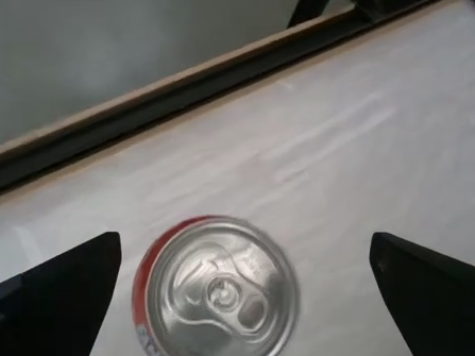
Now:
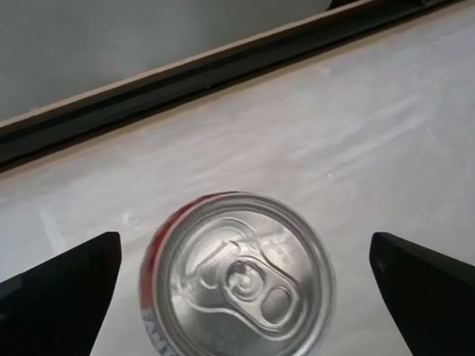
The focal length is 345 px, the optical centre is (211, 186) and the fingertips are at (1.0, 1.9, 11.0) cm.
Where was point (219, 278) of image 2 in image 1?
[201, 294]
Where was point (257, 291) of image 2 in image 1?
[235, 303]
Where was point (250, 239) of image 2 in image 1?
[226, 258]
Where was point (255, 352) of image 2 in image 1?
[236, 354]
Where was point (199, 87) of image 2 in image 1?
[175, 108]
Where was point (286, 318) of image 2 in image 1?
[260, 323]
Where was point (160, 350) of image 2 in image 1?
out of view
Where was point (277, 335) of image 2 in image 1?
[254, 338]
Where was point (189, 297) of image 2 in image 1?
[177, 312]
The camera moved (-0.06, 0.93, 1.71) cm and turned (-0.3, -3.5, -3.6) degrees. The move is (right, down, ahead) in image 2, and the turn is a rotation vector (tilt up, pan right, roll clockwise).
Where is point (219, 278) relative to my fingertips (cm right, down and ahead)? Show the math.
Same point in image 1: (201, 294)
Lens distortion: small
Corrected for the turn = (201, 294) rotated by (0.3, 3.5, 3.6) degrees = (215, 292)
Shift in y = 292 - 278 = 14 px
Pixels from centre = 292 - 186 = 106 px
Depth = (focal length * move down - pixels from centre * move ahead) / shift = (345 * 0.93 - 106 * 1.71) / 14 = (320.85 - 181.26) / 14 = 139.59 / 14 = 10.0 cm
Right of the camera = (x - centre x) * depth / focal length = (219 - 211) * 10.0 / 345 = 0.2 cm
Down from the camera = (y - centre y) * depth / focal length = (278 - 186) * 10.0 / 345 = 2.7 cm
Offset = (right, down, depth) - fingertips = (0.2, 2.7, 10.0) - (1.0, 1.9, 11.0) = (-0.8, 0.8, -1.0) cm
Between the fingers? yes
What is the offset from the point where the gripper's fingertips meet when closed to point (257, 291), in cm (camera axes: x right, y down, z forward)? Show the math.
Same point in image 1: (235, 303)
Lens distortion: small
Corrected for the turn = (235, 303) rotated by (0.3, 3.5, 3.6) degrees = (249, 304)
Shift in y = 304 - 291 = 13 px
Pixels from centre = 304 - 186 = 118 px
Depth = (focal length * move down - pixels from centre * move ahead) / shift = (345 * 0.93 - 118 * 1.71) / 13 = (320.85 - 201.78) / 13 = 119.07 / 13 = 9.2 cm
Right of the camera = (x - centre x) * depth / focal length = (257 - 211) * 9.2 / 345 = 1.2 cm
Down from the camera = (y - centre y) * depth / focal length = (291 - 186) * 9.2 / 345 = 2.8 cm
Offset = (right, down, depth) - fingertips = (1.2, 2.8, 9.2) - (1.0, 1.9, 11.0) = (0.2, 0.9, -1.8) cm
Between the fingers? yes
